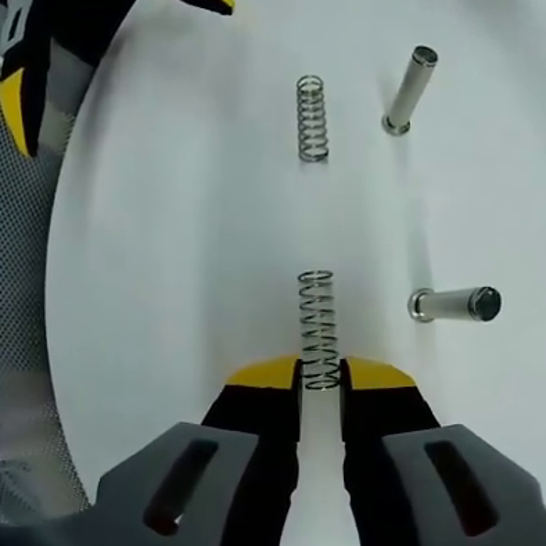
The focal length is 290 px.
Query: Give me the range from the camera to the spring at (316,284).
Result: approx. 5 inches
